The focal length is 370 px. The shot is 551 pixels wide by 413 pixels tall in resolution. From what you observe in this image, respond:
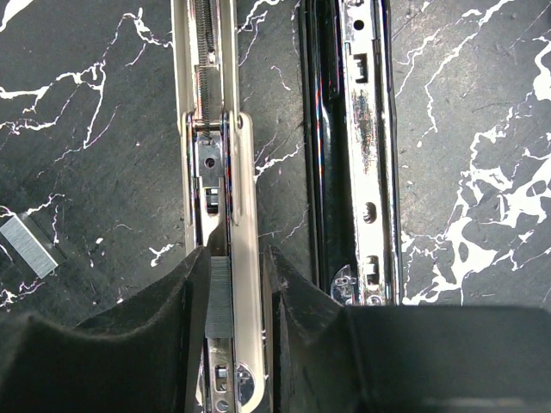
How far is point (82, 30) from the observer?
16.6 centimetres

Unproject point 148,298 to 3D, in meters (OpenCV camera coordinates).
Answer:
(-0.031, 0.023, 0.090)

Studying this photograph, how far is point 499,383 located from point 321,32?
14.9 cm

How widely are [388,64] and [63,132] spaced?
14.9 centimetres

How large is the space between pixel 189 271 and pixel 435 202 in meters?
0.122

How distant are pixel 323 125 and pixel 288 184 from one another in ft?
0.105

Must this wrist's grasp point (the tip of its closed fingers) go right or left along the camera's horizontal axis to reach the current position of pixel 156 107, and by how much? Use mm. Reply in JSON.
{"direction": "left", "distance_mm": 40}

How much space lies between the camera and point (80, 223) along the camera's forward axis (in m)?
0.181

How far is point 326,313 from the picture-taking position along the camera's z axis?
0.080m

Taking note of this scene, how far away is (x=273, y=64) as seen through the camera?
0.169m

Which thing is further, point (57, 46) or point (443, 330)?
point (57, 46)

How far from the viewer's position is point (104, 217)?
0.180 m

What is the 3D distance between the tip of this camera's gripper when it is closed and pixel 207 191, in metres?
0.028

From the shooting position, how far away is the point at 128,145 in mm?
174

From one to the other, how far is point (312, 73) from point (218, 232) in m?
0.079

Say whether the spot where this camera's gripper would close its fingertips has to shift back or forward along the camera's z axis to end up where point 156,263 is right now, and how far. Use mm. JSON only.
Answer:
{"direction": "forward", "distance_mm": 35}

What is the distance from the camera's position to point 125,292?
0.612ft

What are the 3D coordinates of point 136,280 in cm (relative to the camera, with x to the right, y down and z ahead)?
(-7.1, 3.7, 18.5)

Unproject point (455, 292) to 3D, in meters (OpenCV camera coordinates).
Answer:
(0.087, 0.042, 0.185)

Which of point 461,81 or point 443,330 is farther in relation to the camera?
point 461,81

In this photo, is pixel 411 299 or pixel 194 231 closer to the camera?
pixel 194 231

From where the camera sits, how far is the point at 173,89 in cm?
17.0

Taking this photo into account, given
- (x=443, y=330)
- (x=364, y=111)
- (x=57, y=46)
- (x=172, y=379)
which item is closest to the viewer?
(x=443, y=330)

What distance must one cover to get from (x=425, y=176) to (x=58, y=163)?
17.6cm

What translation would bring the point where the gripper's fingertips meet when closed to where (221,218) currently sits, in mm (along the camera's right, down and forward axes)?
(-6, -14, 6)

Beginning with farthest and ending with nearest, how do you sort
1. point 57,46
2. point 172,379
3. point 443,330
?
1. point 57,46
2. point 172,379
3. point 443,330

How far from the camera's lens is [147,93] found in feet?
0.560
